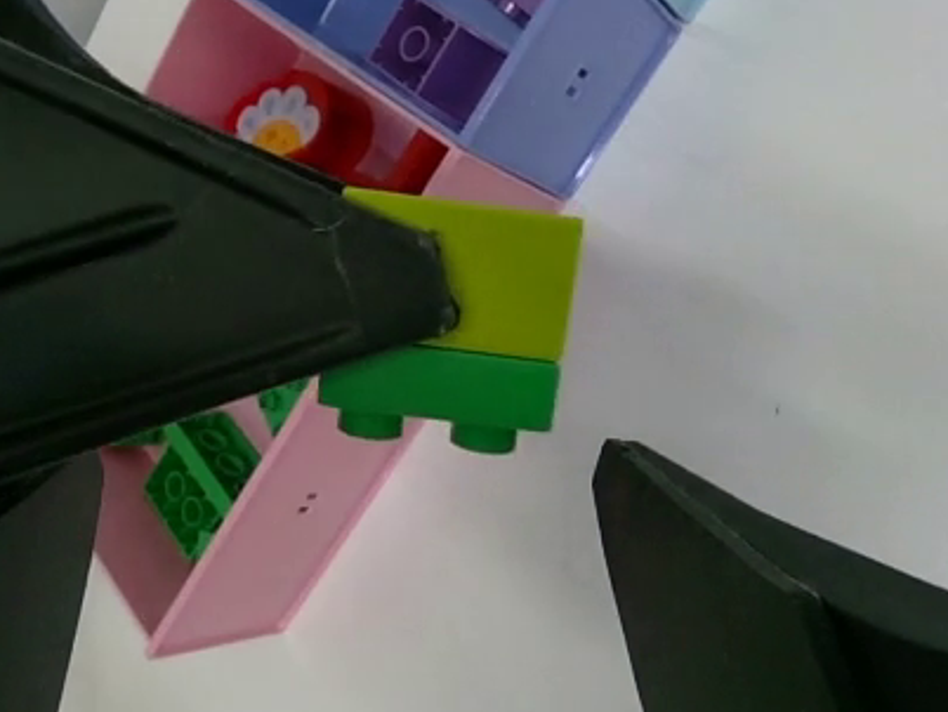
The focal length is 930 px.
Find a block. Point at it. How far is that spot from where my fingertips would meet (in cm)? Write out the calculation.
Where the fingertips would meet: at (346, 460), depth ≈ 14.9 cm
Block: at (491, 397), depth ≈ 12.3 cm
Ahead = object depth − fingertip depth = 12.3 − 14.9 = -2.6 cm
Right of the fingertips ≈ 2.0 cm
Down from the fingertips ≈ -1.2 cm
Distance = √(ahead² + right² + down²) = √((-2.6)² + 2.0² + (-1.2)²) = 3.5 cm
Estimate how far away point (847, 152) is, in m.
0.292
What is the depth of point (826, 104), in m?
0.297
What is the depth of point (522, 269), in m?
0.120
